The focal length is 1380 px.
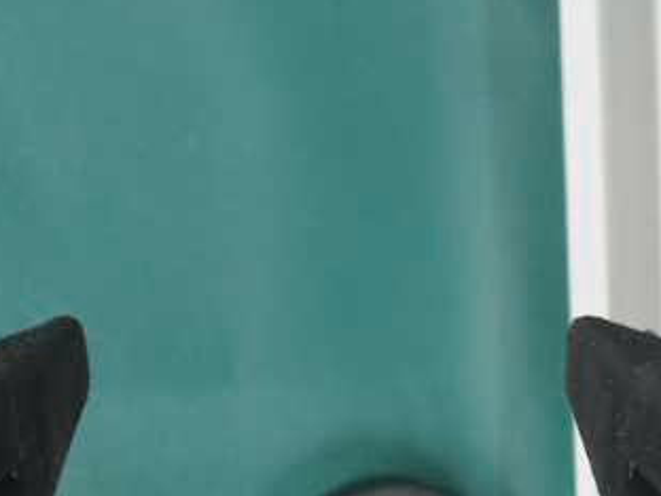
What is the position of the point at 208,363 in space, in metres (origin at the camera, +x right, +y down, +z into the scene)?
(-0.034, 0.033, 0.389)

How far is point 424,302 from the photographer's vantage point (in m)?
0.397

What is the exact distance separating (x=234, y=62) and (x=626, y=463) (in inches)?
10.69

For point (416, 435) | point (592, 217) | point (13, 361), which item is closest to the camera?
point (13, 361)

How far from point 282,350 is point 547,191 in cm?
9.0

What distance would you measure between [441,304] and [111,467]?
0.344 ft

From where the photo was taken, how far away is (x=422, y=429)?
1.305 ft

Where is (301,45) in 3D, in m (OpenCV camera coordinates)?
(-0.008, -0.057, 0.392)

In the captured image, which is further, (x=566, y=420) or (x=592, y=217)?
(x=566, y=420)

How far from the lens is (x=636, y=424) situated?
0.128 meters

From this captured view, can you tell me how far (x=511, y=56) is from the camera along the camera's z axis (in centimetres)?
40.0

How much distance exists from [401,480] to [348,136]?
10.0 cm

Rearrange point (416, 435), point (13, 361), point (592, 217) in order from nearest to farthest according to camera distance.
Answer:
point (13, 361) < point (592, 217) < point (416, 435)

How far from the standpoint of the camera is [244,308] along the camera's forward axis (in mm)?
390

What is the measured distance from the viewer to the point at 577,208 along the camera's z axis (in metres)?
0.365

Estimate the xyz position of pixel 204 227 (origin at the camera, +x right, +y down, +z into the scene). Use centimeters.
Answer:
(-3.5, -0.6, 38.8)

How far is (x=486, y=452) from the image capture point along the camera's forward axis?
0.400 meters

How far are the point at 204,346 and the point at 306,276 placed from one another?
3.5 cm

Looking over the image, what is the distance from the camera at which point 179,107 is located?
0.387m

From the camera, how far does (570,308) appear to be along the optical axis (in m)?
0.367

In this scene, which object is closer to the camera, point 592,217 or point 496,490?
point 592,217
